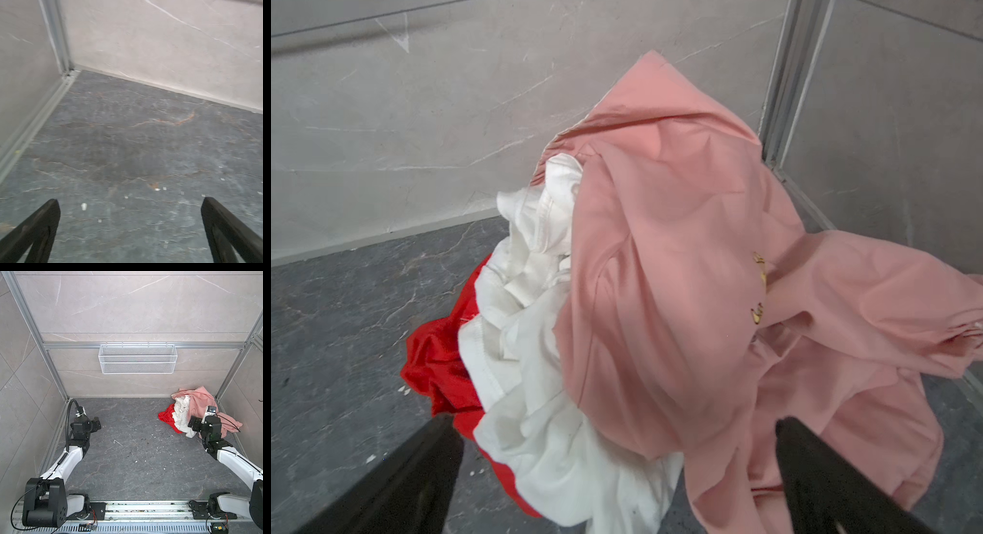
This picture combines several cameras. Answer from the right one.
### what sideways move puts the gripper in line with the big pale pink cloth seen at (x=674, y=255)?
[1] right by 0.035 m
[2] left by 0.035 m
[1] right by 0.035 m

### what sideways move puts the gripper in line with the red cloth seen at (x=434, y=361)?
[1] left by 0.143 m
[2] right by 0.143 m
[1] left by 0.143 m

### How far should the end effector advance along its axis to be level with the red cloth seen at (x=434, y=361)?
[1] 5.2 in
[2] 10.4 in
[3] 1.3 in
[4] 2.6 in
[1] 5.2 in

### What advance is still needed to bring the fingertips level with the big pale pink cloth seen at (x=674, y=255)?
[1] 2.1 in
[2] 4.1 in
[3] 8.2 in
[2] 4.1 in

